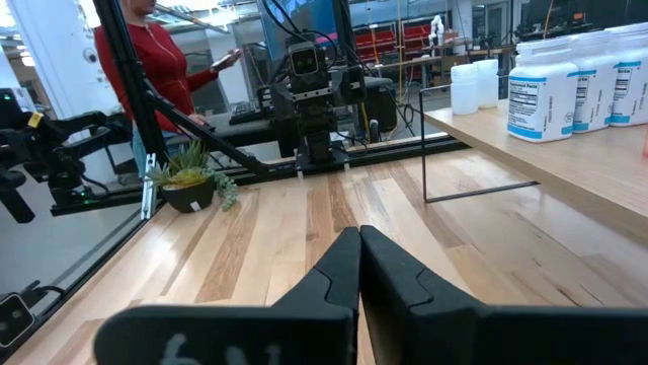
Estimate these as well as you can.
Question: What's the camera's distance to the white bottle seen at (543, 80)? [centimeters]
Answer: 27.4 cm.

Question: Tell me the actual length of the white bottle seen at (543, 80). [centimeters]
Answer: 8.6 cm.

